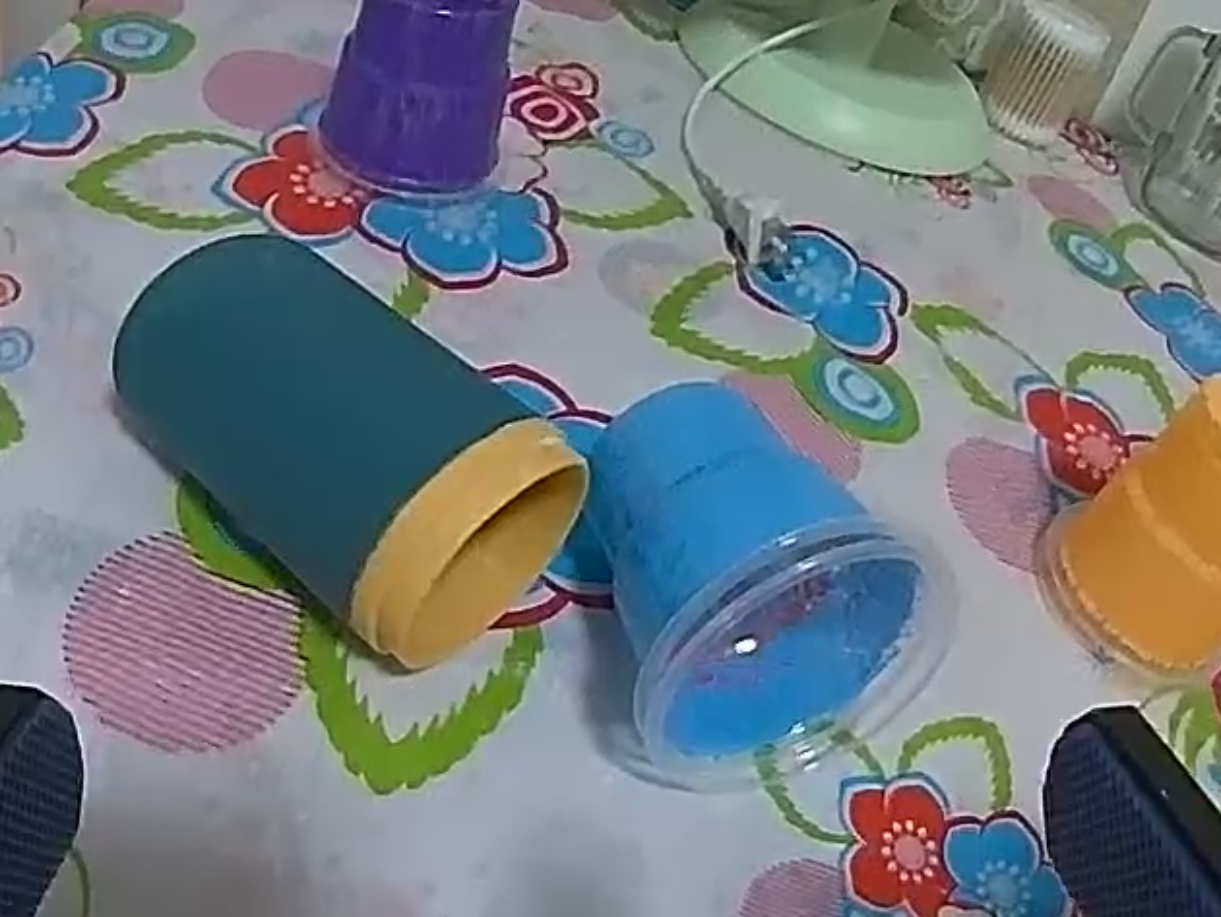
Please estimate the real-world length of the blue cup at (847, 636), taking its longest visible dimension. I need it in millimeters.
95 mm

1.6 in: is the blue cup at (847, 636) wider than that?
yes

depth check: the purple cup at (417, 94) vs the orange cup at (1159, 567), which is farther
the purple cup

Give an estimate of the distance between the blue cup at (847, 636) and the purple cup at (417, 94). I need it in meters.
0.226 m

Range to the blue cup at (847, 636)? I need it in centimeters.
28.0 cm

